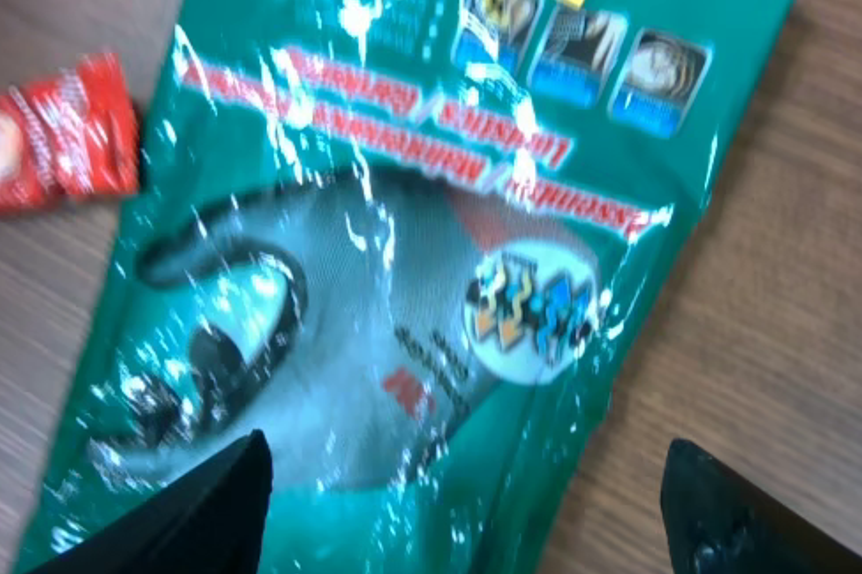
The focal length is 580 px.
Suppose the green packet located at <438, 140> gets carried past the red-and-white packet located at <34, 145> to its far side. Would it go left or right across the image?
left
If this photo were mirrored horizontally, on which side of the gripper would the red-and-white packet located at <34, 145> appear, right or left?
right
